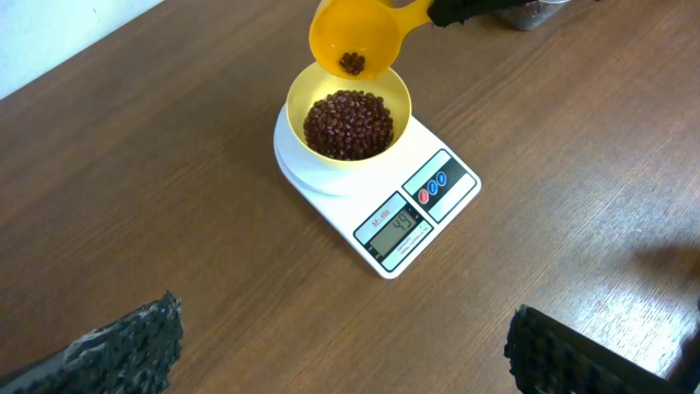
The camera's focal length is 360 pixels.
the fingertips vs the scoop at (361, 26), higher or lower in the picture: lower
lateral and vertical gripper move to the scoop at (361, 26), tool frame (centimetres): right by 0.8 / up by 7.0
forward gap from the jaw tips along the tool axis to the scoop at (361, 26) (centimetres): 20.5
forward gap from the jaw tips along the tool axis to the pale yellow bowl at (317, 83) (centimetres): 31.7
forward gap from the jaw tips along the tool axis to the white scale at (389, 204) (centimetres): 26.1
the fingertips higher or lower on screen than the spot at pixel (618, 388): higher
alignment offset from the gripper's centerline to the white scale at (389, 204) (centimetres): right by 4.1 / down by 9.8
